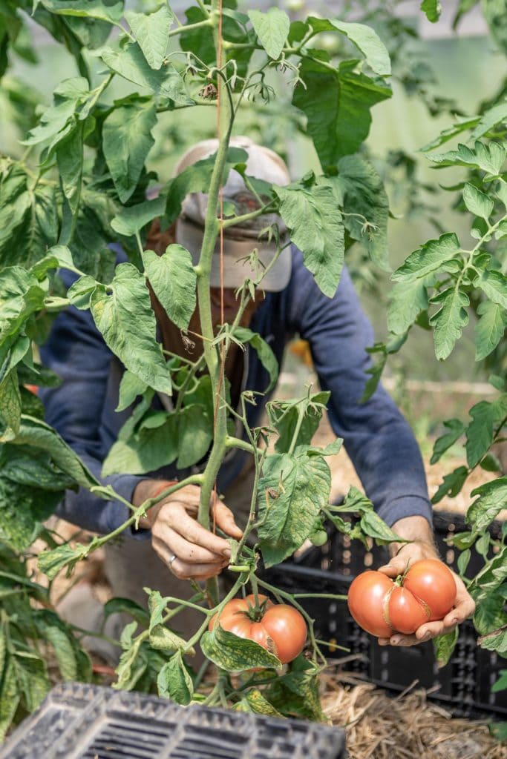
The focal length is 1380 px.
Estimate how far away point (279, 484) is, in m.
1.585
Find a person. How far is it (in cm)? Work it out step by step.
Location: (277, 323)
Edge pixels: (178, 164), (383, 642)
Apparent span = √((383 − 178)² + (642 − 164)²) = 520 px
Actual span ≈ 77.8 cm
Depth = focal length × actual span ÷ apparent span = 1380 × 77.8 ÷ 520 = 206.5 cm
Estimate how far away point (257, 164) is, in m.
1.983
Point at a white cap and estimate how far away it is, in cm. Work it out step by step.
Location: (243, 230)
Edge pixels: (216, 139), (263, 288)
Apparent span = √((263 − 216)² + (288 − 139)²) = 156 px
Actual span ≈ 22.0 cm
Depth = focal length × actual span ÷ apparent span = 1380 × 22.0 ÷ 156 = 194.6 cm
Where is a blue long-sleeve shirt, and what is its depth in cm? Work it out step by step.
Location: (277, 326)
Edge pixels: (43, 399), (390, 399)
Apparent span = 390 − 43 = 347 px
Actual span ≈ 53.3 cm
Depth = focal length × actual span ÷ apparent span = 1380 × 53.3 ÷ 347 = 212.0 cm
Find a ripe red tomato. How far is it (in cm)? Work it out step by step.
Location: (402, 598)
Edge pixels: (350, 611), (455, 584)
Apparent span = √((455 − 350)² + (611 − 584)²) = 108 px
Actual span ≈ 13.3 cm
Depth = focal length × actual span ÷ apparent span = 1380 × 13.3 ÷ 108 = 169.9 cm
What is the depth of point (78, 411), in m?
2.113
